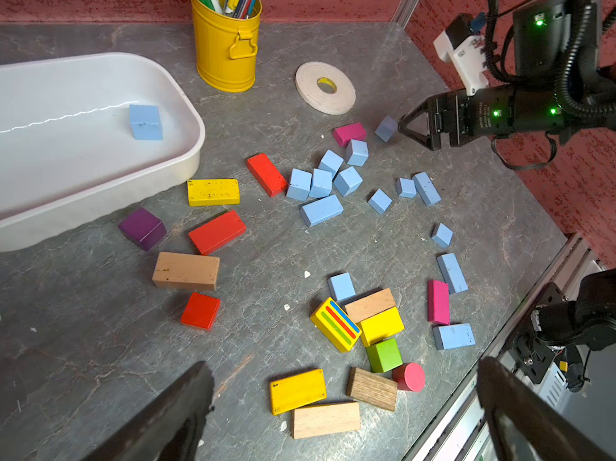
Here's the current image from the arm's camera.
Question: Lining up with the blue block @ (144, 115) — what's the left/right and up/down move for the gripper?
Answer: 25.3cm to the left, then 4.5cm up.

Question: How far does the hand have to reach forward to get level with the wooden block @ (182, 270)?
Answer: Roughly 16.9cm.

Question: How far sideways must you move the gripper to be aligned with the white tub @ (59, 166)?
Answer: 32.7cm to the left.

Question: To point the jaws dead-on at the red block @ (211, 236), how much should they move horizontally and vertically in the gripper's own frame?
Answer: 16.1cm to the left, then 7.5cm down.

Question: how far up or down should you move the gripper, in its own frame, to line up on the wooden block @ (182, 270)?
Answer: 8.6cm down.

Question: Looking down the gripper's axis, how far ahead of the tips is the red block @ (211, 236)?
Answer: Roughly 21.9cm.

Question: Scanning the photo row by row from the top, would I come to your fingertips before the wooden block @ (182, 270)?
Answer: No.

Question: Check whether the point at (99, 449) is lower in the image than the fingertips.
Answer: Yes.

